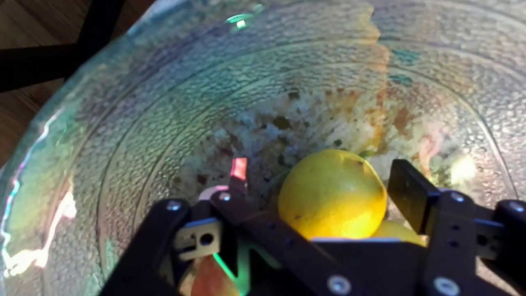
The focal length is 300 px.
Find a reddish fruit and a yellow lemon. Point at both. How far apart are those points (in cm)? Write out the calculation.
Reddish fruit: pixel (216, 278), depth ≈ 16.1 cm
Yellow lemon: pixel (333, 193), depth ≈ 15.4 cm
Gap across the image ≈ 7.6 cm
Depth gap = 16.1 - 15.4 = 0.7 cm
Total distance = sqrt(gap across the image^2 + depth gap^2) = sqrt(7.6^2 + 0.7^2) = 7.6 cm
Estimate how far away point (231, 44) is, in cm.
11.3
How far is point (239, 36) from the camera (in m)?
0.11
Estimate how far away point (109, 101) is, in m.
0.11
